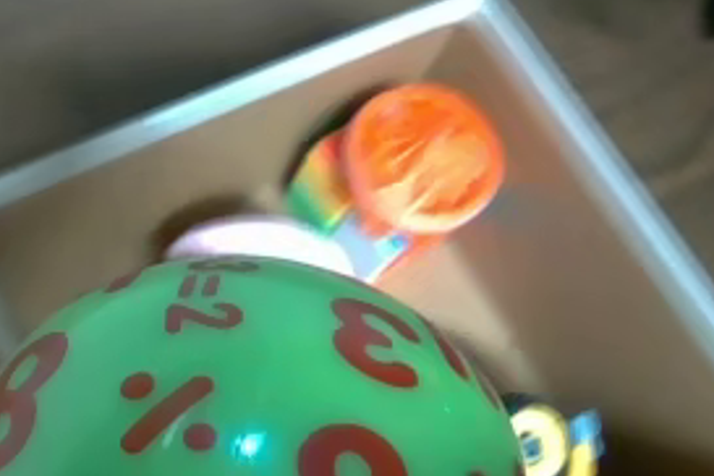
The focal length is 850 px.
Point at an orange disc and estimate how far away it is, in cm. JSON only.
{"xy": [419, 142], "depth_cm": 27.4}
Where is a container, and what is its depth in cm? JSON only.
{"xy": [566, 283], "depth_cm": 29.2}
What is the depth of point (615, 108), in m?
0.397
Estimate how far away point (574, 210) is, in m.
0.272
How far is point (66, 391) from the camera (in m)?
0.076
